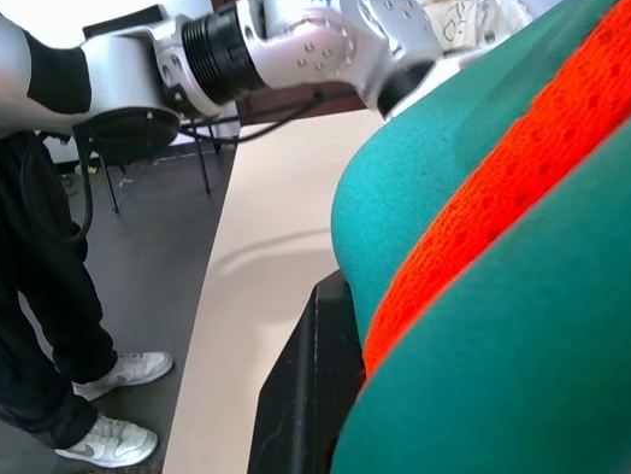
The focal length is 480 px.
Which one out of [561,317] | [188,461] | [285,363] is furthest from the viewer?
[188,461]

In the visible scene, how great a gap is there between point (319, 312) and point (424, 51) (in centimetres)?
27.0

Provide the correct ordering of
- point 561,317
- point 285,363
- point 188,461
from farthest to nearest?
point 188,461, point 285,363, point 561,317

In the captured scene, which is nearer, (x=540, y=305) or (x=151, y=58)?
(x=540, y=305)

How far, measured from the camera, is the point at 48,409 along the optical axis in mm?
947

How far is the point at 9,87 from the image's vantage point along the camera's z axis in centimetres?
27.3

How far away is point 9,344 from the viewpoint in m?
0.868

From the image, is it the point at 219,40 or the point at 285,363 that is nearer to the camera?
the point at 285,363

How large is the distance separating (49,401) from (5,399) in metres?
0.075

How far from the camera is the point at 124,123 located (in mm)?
310

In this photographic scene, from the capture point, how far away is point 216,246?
17.50 inches

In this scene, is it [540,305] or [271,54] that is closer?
[540,305]

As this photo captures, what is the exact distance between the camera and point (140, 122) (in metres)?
0.312

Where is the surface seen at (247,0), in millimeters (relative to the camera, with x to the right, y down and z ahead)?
(-42, -145, 294)

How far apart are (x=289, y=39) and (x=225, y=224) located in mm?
229

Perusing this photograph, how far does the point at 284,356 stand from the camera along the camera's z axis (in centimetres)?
7.2

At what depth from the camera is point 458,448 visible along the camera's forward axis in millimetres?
50

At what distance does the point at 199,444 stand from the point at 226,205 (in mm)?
274

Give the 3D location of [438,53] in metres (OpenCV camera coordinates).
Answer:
(0.081, -0.120, 0.308)

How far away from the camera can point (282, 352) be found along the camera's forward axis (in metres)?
0.073

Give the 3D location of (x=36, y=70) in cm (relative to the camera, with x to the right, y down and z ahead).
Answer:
(-16.1, -9.6, 27.9)

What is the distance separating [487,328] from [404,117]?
42 millimetres

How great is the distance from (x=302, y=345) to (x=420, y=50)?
0.904 feet
